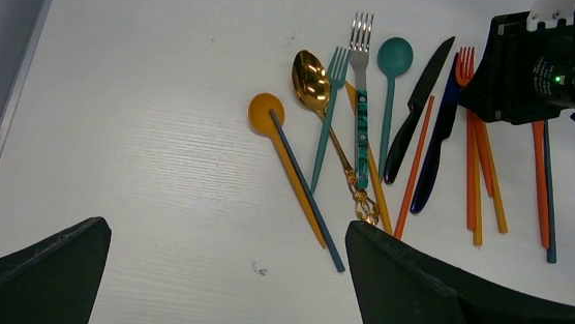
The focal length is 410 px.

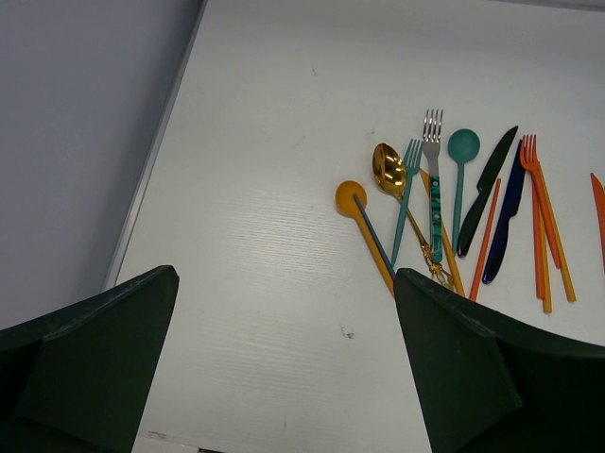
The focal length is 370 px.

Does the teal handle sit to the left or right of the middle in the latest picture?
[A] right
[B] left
A
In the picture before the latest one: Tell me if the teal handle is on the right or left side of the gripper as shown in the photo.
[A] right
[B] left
A
